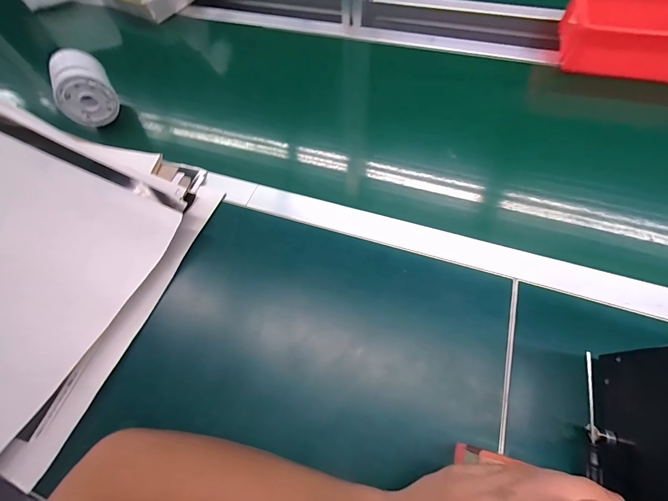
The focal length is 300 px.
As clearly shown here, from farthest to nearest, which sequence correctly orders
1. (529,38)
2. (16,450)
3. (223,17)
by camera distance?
(223,17)
(529,38)
(16,450)

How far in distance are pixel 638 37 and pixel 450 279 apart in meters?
0.490

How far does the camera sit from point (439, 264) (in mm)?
352

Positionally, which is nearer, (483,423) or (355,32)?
(483,423)

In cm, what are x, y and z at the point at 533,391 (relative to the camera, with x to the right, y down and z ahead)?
(19.4, 13.8, 28.7)

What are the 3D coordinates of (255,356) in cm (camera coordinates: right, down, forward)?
(-8.7, 11.7, 32.8)

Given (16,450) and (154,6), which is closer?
(16,450)

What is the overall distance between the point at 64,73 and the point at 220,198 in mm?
295

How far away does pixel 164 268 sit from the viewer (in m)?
0.355

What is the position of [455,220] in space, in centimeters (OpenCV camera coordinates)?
(47.7, -12.0, 116.2)

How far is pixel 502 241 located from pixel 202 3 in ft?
3.949

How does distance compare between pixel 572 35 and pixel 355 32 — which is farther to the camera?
pixel 355 32

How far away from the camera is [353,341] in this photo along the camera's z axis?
0.322 meters

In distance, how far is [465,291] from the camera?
33.6 cm

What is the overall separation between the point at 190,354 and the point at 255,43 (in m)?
0.829

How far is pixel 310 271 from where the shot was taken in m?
0.364

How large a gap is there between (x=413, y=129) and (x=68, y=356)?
2.923 feet

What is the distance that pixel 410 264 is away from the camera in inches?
14.00

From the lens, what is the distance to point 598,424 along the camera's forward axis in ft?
0.843

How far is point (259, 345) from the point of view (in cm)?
33.2

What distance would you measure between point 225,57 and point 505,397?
3.128 ft

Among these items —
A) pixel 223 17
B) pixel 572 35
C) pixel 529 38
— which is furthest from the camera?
pixel 223 17

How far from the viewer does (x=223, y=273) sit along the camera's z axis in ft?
1.189
